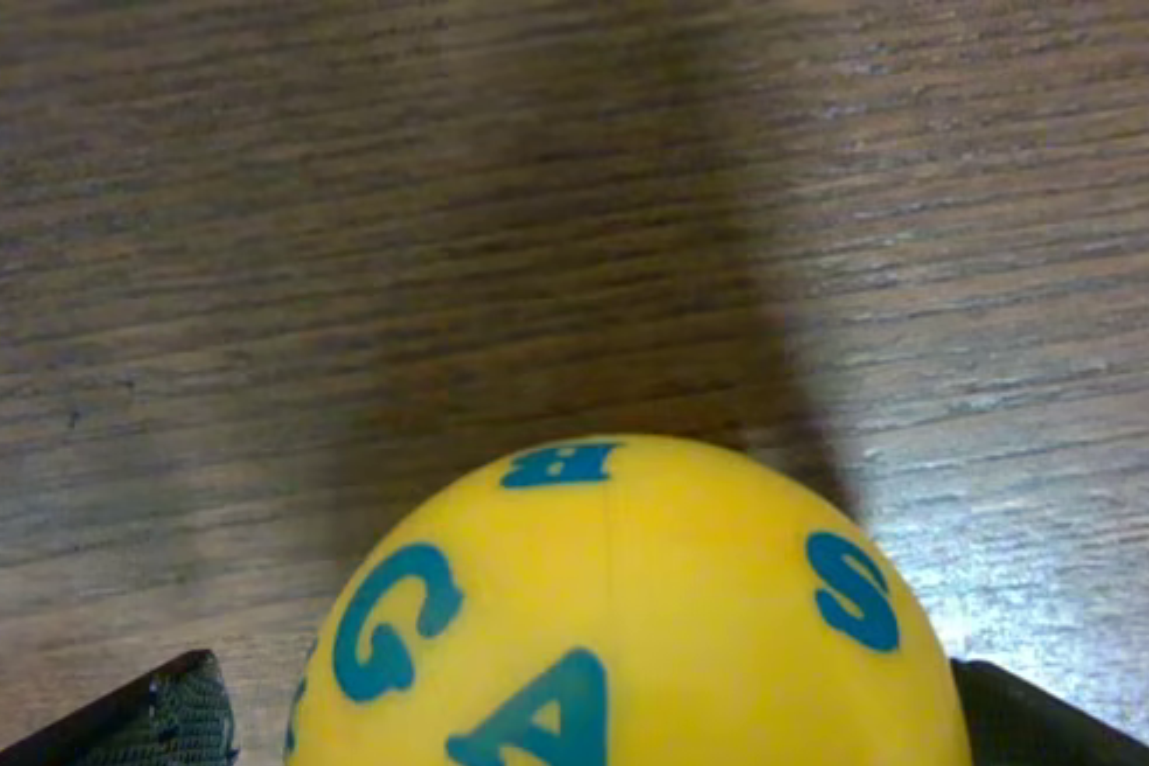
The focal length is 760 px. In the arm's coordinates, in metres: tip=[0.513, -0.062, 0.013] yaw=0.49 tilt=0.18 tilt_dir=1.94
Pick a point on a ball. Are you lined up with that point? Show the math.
Ball: at (627, 657)
Going straight down, the gripper lands at: (587, 614)
Gap right in the picture ≈ 0.002 m
Gap up in the picture ≈ 0.026 m (measured parallel to the ground, though from here the point appears below the landing spot)
Picture right, in the arm's axes = (cos(yaw), sin(yaw)) = (cos(0.49), sin(0.49)) = (0.882, 0.471)
Picture up, in the arm's axes = (-sin(yaw), cos(yaw)) = (-0.471, 0.882)
Move = gap right × picture right + gap up × picture up = 0.002 × (0.882, 0.471) + 0.026 × (-0.471, 0.882) = (-0.010, 0.024) m
Target = tip + move = (0.513, -0.062) + (-0.010, 0.024) = (0.503, -0.038) m
Distance to move = √((-0.010)² + 0.024²) = 0.026 m
Lined up (within 0.02 m)? 0.026 ≥ 0.02, so no
